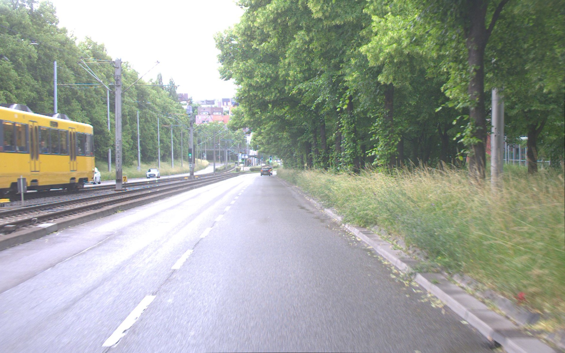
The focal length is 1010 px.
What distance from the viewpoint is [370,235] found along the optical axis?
19593mm

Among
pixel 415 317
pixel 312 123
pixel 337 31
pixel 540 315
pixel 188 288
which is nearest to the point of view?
pixel 540 315

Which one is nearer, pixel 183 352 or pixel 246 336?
pixel 183 352

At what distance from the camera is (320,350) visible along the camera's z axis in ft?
26.7

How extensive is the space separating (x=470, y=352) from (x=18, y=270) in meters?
7.50

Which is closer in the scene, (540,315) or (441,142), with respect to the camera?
(540,315)

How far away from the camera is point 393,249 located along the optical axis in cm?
1643

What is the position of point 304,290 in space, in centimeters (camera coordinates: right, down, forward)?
(28, 137, 1181)

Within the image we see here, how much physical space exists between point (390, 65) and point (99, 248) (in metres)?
12.2

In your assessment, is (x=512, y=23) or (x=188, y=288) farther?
(x=512, y=23)

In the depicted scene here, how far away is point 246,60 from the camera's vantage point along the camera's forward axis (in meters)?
48.4

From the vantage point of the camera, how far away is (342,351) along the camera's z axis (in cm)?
820

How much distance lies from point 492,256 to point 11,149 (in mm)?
28618

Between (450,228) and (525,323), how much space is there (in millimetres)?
3569

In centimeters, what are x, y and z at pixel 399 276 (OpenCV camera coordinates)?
(158, 138, 1345)

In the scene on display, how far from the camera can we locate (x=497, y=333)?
8.53m

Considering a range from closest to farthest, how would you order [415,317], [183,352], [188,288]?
[183,352] → [415,317] → [188,288]

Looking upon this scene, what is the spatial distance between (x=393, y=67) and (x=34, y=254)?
1111 centimetres

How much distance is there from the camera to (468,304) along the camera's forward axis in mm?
10141

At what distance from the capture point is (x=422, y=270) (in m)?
12.7

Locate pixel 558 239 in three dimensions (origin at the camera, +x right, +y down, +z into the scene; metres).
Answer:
(2.38, 0.56, 8.65)

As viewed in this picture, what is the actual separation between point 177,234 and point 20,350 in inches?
504

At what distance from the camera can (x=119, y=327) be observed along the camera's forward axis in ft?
29.9
